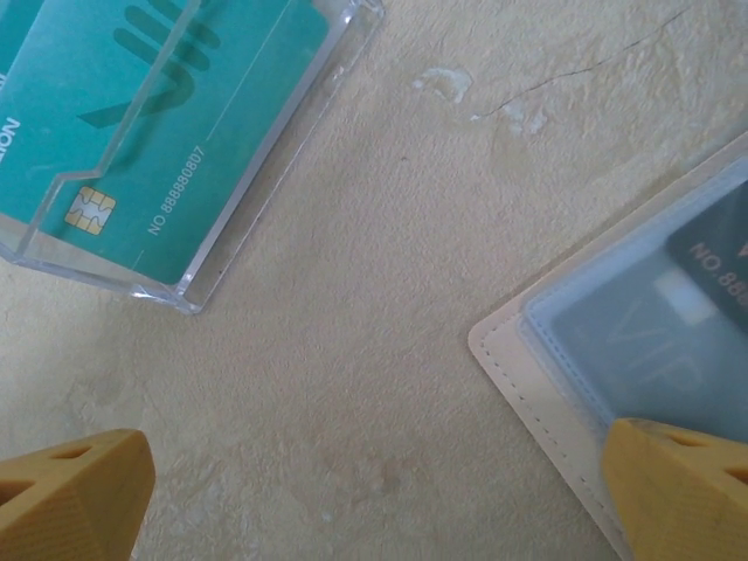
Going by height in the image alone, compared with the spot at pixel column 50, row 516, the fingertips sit higher.
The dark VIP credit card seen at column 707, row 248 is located 7.9 cm from the end effector's fingertips.
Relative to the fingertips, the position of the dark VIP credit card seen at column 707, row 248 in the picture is higher.
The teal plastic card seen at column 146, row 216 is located 8.4 cm from the end effector's fingertips.
